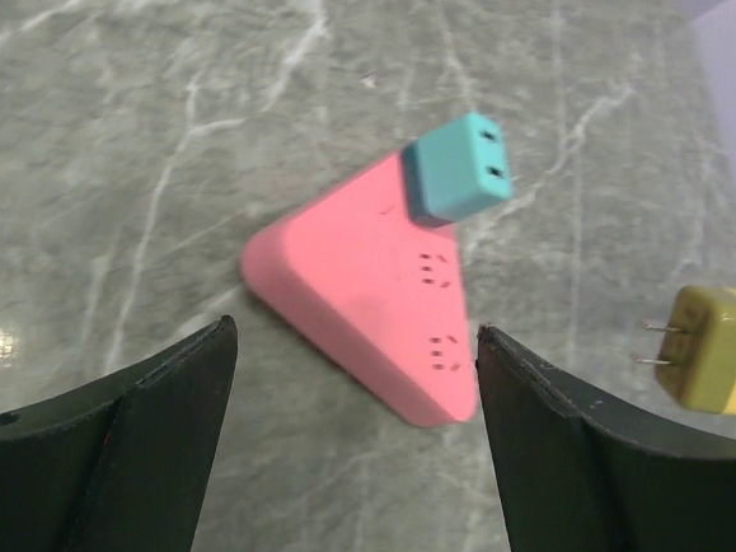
Question: In the camera's view, should the gripper head right or left to get from the pink socket block at x=368, y=281 to the yellow plug at x=717, y=366?
Answer: right

Question: In a horizontally mirrored copy of this shot, the yellow plug at x=717, y=366 sits on which side of the pink socket block at x=368, y=281, right or left?
Answer: left

